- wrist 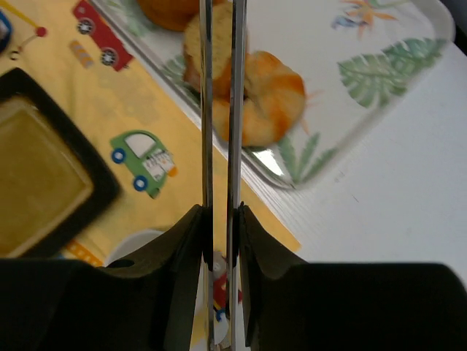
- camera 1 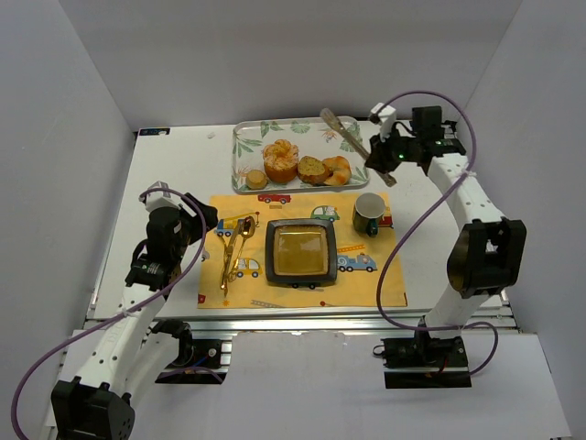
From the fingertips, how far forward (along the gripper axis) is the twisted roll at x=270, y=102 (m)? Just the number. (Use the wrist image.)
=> 0.167
